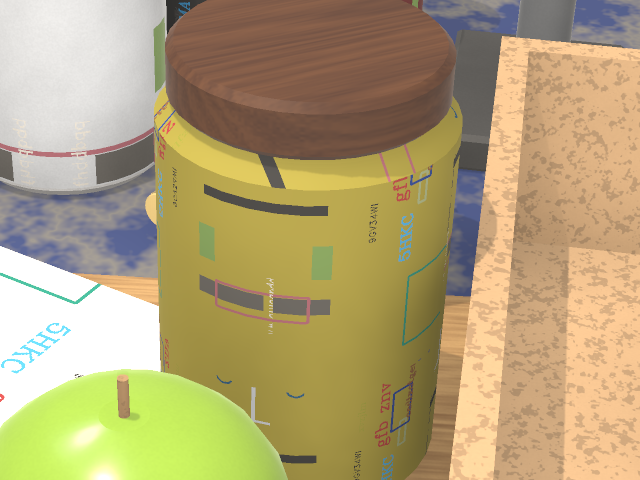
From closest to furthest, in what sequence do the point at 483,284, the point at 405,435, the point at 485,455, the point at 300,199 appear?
the point at 485,455
the point at 300,199
the point at 483,284
the point at 405,435

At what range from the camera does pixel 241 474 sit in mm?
326

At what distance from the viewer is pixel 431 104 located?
352 mm

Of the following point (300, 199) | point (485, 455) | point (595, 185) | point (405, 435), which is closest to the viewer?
point (485, 455)

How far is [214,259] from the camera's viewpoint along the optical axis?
14.28 inches

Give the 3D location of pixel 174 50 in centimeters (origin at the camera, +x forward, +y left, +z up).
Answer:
(35.8, 3.5, 4.5)

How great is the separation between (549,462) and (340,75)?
0.455ft

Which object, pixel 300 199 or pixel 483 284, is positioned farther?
pixel 483 284

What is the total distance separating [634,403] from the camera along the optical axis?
44.7 cm

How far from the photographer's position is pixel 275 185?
345 millimetres

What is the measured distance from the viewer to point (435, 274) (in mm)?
380

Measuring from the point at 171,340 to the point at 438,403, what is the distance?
3.75 inches

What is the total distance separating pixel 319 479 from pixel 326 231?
0.252 feet

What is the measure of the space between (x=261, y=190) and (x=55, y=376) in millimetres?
135

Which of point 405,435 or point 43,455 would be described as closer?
point 43,455

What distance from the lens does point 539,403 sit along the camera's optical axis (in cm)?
44.6

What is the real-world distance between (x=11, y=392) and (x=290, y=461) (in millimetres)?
101

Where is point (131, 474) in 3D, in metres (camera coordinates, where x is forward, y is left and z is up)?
(0.315, 0.039, -0.049)

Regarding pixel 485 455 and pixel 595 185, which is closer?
pixel 485 455

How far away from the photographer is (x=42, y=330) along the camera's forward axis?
18.54 inches

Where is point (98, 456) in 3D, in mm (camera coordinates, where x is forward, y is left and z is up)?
(318, 47, -46)

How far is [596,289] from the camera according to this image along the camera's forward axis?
49.7 centimetres

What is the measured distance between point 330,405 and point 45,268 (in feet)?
0.51
